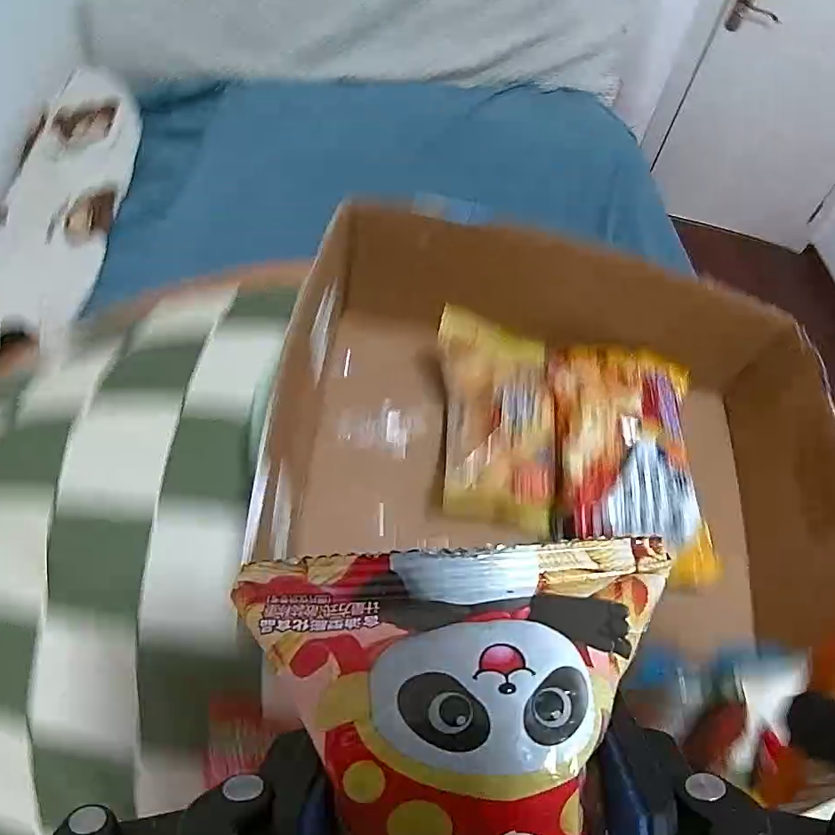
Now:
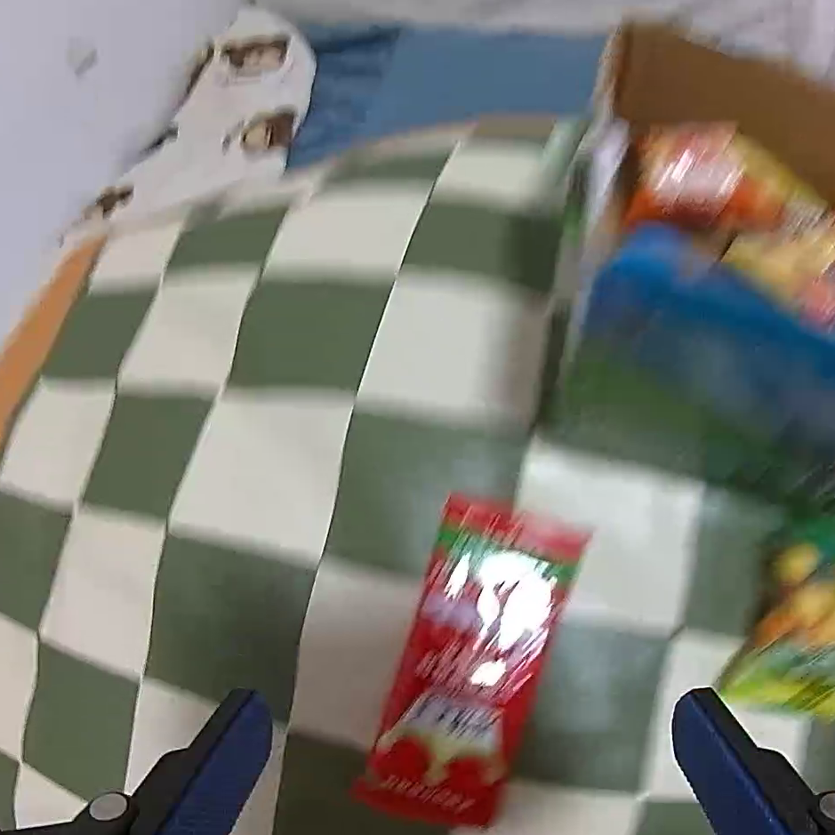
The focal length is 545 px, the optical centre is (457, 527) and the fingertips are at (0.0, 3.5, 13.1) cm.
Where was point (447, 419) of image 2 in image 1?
[205, 639]
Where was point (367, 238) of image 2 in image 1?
[131, 468]
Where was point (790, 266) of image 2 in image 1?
[506, 469]
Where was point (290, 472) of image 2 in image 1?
[103, 686]
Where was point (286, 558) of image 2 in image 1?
[114, 751]
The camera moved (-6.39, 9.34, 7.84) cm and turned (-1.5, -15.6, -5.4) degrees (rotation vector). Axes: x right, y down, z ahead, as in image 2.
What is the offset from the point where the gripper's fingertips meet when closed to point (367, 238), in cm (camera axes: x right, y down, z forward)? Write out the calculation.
In image 1: (131, 468)
Lens distortion: too large to triangulate
Estimated depth ≈ 26.3 cm
Right of the camera ≈ -4.9 cm
Down from the camera ≈ -15.6 cm
Offset = (right, down, depth) - fingertips = (-4.9, -15.6, 26.3) - (0.0, 3.5, 13.1) = (-4.9, -19.1, 13.2) cm
Between the fingers? no
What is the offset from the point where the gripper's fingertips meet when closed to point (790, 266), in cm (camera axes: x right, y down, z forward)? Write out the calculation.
In image 1: (506, 469)
Lens distortion: too large to triangulate
Estimated depth ≈ 22.6 cm
Right of the camera ≈ 17.8 cm
Down from the camera ≈ -13.9 cm
Offset = (right, down, depth) - fingertips = (17.8, -13.9, 22.6) - (0.0, 3.5, 13.1) = (17.8, -17.4, 9.5) cm
Between the fingers? no
